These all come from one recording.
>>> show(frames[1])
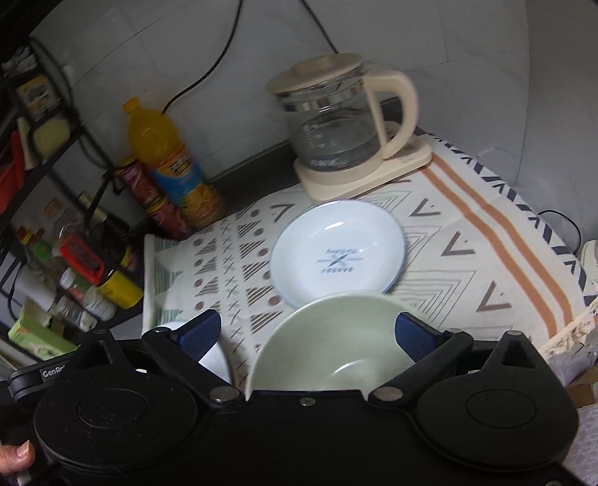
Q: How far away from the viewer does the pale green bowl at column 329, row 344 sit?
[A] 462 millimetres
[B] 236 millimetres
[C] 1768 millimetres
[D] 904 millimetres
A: [B]
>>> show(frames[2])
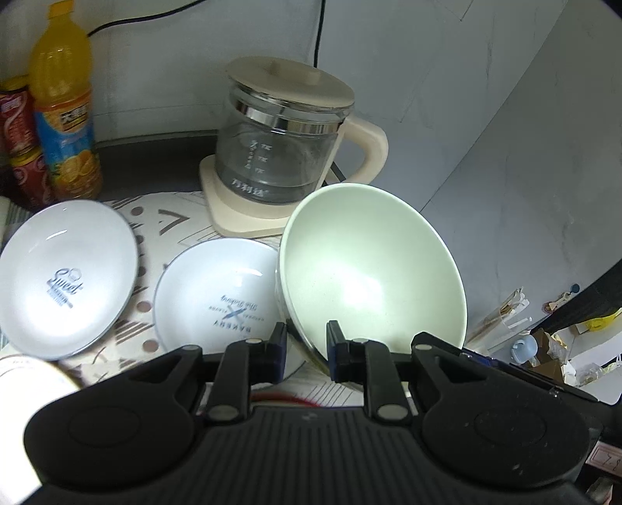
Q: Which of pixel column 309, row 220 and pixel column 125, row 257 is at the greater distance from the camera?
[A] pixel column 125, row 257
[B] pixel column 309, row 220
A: [A]
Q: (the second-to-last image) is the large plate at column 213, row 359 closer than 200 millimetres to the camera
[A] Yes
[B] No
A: [B]
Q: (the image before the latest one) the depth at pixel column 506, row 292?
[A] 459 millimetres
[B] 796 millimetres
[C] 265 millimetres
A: [C]
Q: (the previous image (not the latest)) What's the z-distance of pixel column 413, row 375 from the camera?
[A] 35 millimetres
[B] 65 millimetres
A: [B]
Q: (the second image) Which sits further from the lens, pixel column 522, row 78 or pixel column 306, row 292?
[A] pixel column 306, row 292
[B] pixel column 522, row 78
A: [B]
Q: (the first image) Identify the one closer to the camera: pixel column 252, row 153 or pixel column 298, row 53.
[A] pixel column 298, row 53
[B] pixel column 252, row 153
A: [A]
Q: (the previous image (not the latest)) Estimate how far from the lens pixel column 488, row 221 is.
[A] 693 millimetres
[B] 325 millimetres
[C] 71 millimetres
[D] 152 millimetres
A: [B]
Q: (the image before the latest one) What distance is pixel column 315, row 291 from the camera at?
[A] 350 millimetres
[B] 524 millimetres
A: [A]
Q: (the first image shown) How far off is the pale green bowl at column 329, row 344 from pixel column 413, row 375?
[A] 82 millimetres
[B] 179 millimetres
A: [B]
